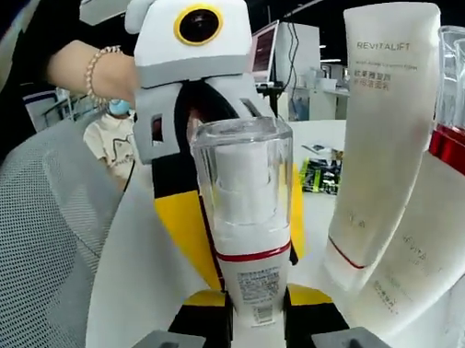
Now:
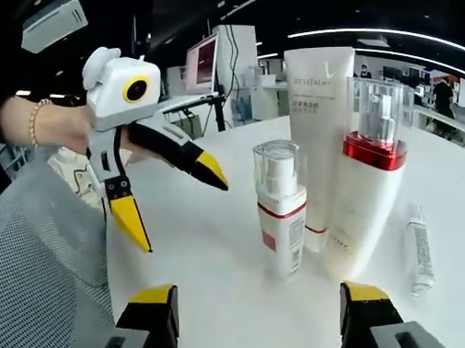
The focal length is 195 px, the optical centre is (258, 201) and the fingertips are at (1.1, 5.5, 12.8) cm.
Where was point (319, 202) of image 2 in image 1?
[367, 224]
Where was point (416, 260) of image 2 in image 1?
[460, 330]
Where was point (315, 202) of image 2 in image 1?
[360, 223]
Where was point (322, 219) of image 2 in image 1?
[366, 251]
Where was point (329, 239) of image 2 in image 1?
[369, 280]
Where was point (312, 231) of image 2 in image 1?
[349, 263]
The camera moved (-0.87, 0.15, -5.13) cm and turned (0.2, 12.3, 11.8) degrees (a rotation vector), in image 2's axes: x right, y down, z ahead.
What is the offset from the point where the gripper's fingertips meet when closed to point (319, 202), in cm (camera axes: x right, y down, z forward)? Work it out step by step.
In image 1: (367, 224)
Lens distortion: too large to triangulate
Estimated depth: about 15.8 cm
Right of the camera: about 5.1 cm
Down from the camera: about 0.1 cm
Offset = (right, down, depth) - fingertips = (5.1, 0.1, 15.8) - (1.1, 5.5, 12.8) = (4.0, -5.4, 3.0) cm
Between the fingers? no
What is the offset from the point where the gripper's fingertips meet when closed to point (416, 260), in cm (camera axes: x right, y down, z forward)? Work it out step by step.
In image 1: (460, 330)
Lens distortion: too large to triangulate
Estimated depth: about 13.5 cm
Right of the camera: about 15.1 cm
Down from the camera: about 5.7 cm
Offset = (right, down, depth) - fingertips = (15.1, 5.7, 13.5) - (1.1, 5.5, 12.8) = (14.0, 0.2, 0.7) cm
Between the fingers? no
